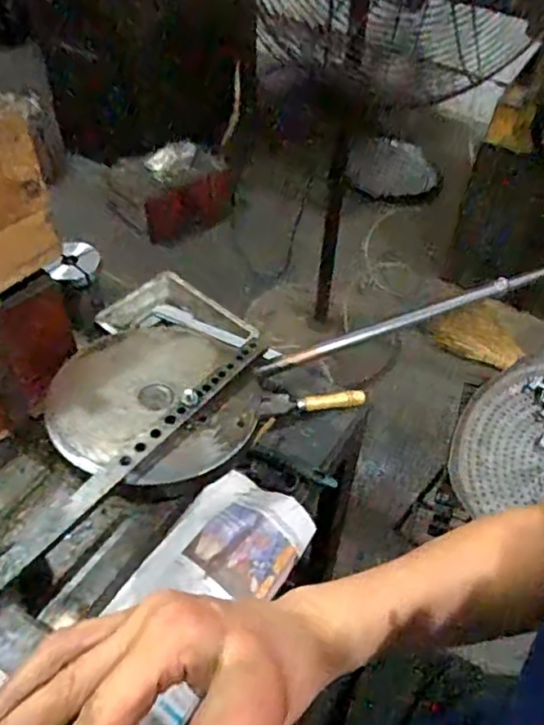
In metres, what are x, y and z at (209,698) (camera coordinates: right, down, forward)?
(-0.024, 0.130, 0.240)

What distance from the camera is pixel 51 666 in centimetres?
26.5

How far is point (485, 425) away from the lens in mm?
831

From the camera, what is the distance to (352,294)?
7.098 feet

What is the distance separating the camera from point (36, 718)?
0.812 ft

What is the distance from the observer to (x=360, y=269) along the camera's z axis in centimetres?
212.2

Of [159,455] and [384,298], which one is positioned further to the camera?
[384,298]

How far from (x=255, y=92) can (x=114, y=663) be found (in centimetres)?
214.6

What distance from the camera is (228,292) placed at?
2.10 m

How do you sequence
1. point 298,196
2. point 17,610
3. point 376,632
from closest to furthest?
1. point 376,632
2. point 17,610
3. point 298,196

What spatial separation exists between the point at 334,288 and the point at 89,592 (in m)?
1.74

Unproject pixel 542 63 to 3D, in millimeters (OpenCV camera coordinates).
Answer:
(562, -619, 1283)

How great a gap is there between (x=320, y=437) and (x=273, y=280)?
140.2 centimetres

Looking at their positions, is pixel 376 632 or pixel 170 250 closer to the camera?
pixel 376 632

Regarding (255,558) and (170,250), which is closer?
(255,558)

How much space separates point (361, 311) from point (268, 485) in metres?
1.55

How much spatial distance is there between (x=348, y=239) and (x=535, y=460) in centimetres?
140.9

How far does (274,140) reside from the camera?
2280 mm

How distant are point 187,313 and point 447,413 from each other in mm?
970

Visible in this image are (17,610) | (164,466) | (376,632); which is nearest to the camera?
(376,632)

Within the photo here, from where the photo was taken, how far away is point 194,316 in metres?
0.84

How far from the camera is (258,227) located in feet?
6.72

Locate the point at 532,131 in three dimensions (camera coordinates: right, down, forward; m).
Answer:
(0.655, -0.580, 1.549)
